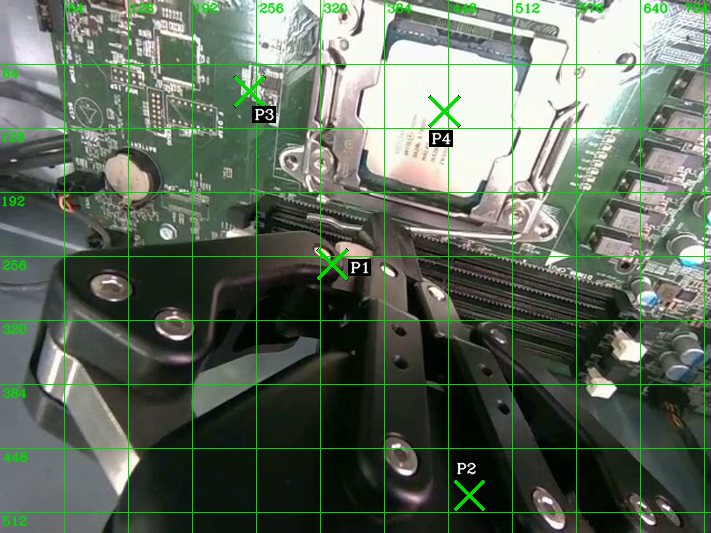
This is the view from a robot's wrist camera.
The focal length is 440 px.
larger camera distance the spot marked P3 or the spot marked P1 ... the spot marked P3
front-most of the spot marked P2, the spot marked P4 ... the spot marked P2
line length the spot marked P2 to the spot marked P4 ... 10.8 cm
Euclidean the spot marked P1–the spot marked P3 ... 8.3 cm
